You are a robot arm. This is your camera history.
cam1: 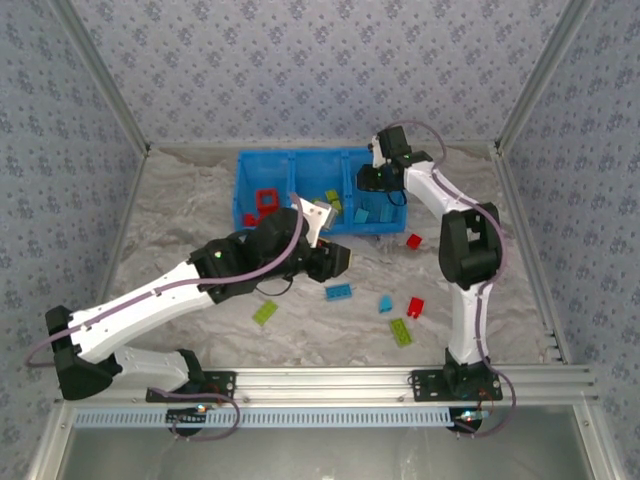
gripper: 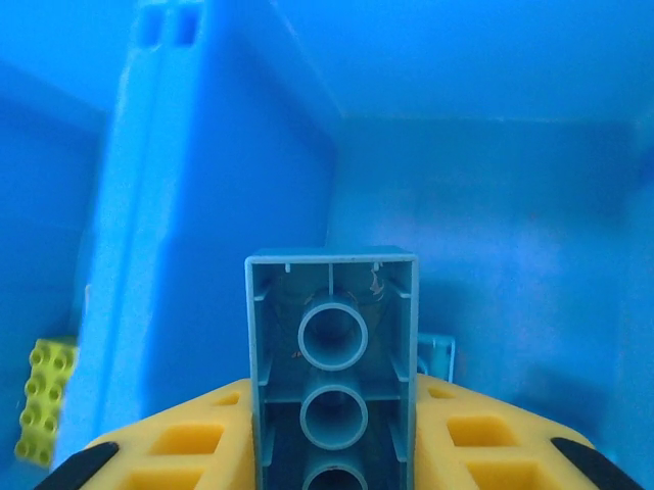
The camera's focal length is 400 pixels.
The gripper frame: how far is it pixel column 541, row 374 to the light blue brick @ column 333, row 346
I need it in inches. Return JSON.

{"result_in": 4.8}

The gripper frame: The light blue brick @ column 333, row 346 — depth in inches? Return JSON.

{"result_in": 3.1}

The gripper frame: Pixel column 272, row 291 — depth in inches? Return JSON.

{"result_in": 3.1}

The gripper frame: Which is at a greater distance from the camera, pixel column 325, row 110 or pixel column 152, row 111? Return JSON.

{"result": "pixel column 325, row 110"}

